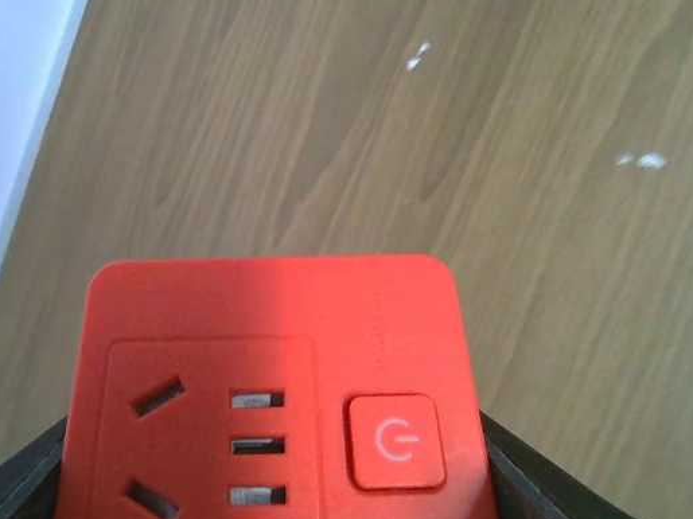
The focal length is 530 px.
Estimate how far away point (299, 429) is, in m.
0.074
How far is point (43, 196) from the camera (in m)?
0.396
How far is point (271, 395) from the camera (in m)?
0.077
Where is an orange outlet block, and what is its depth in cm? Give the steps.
Position in the image: (273, 414)
Edges: (70, 412), (477, 412)
Span in the image = 477 − 70 = 407 px
Physical span ≈ 5.9 cm
Distance = focal length × physical span ÷ span in the image = 530 × 5.9 ÷ 407 = 7.7 cm
